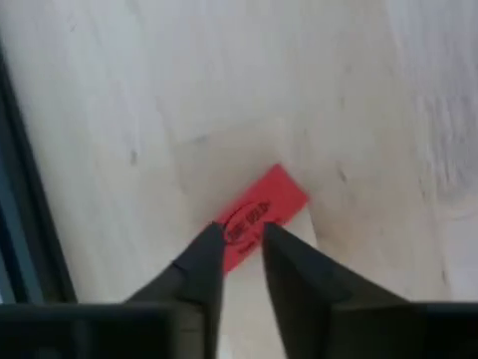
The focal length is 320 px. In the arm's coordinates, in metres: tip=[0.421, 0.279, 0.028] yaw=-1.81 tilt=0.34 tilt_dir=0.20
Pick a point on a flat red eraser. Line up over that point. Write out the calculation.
Flat red eraser: pixel (257, 215)
Spot straight below the gripper: (247, 229)
Gap right in the image ≈ 0.004 m
Gap up in the image ≈ 0.005 m
Image right, in the arm's axes = (cos(yaw), sin(yaw)) = (cos(-1.81), sin(-1.81)) = (-0.237, -0.972)
Image up, in the arm's axes = (-sin(yaw), cos(yaw)) = (0.972, -0.237)
Move = gap right * image right + gap up * image up = 0.004 * (-0.237, -0.972) + 0.005 * (0.972, -0.237) = (0.004, -0.005) m
New position = tip + move = (0.421, 0.279) + (0.004, -0.005) = (0.425, 0.274) m
Length of the move = sqrt(0.004^2 + (-0.005)^2) = 0.006 m
Lined up before moving (within 0.02 m)? 0.006 < 0.02, so yes
